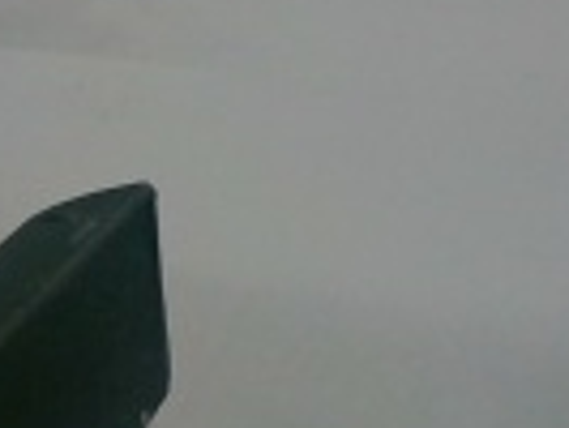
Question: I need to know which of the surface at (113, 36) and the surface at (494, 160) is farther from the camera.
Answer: The surface at (113, 36)

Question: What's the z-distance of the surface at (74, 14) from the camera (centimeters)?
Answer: Approx. 28.9 cm

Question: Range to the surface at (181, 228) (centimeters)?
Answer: Approx. 22.5 cm

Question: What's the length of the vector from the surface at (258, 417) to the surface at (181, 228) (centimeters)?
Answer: Approx. 5.5 cm

